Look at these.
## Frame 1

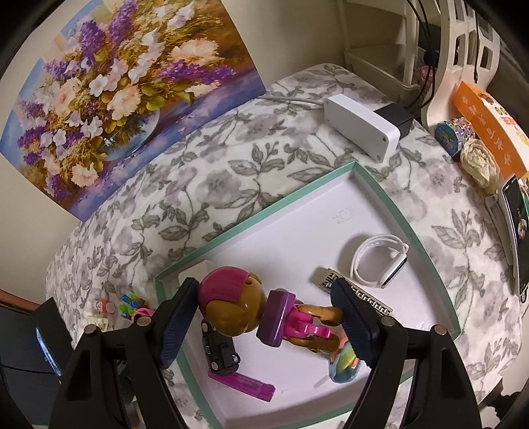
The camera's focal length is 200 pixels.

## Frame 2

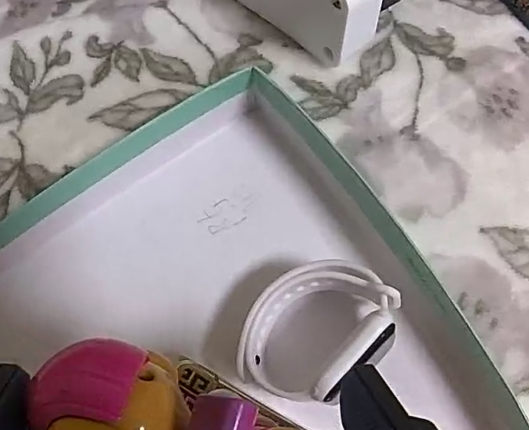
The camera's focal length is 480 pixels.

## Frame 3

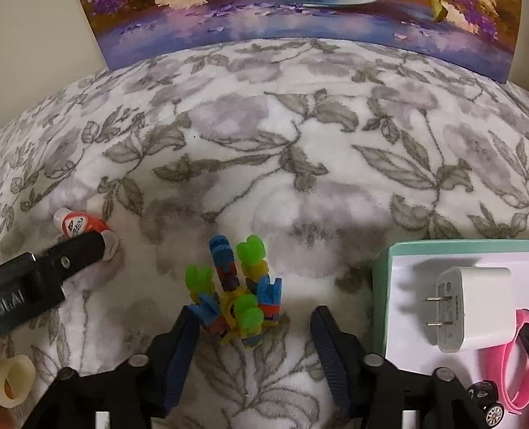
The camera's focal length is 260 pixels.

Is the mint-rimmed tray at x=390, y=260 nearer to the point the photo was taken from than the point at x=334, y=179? yes
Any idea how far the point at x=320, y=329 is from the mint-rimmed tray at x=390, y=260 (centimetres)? The distance is about 4.0 cm.
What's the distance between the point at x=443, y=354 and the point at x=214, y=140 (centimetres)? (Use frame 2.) It comes to 13.7 cm.
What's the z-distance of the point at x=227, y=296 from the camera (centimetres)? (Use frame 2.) 19.4 cm.
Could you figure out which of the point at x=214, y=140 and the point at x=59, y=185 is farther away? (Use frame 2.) The point at x=214, y=140, I'd say.
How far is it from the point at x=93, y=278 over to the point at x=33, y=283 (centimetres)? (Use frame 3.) The distance is about 9.2 cm.
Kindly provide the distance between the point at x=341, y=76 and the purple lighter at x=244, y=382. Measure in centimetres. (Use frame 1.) Approximately 52.4 cm.
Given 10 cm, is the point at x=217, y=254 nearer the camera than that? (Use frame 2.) no
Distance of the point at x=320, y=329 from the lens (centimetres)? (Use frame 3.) 9.0 cm.
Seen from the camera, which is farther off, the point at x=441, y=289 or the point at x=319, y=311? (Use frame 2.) Farther: the point at x=319, y=311
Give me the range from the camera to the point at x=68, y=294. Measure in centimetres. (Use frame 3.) 13.8 cm from the camera.
